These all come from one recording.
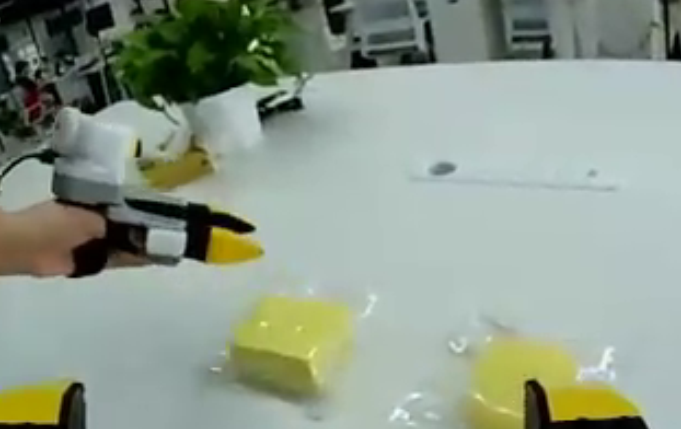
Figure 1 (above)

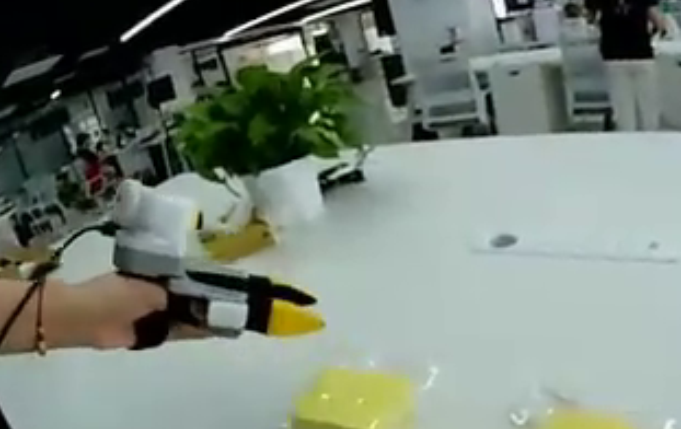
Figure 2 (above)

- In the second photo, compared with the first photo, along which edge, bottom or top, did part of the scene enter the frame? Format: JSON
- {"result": "top"}
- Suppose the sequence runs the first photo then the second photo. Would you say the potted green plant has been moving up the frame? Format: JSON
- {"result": "no"}
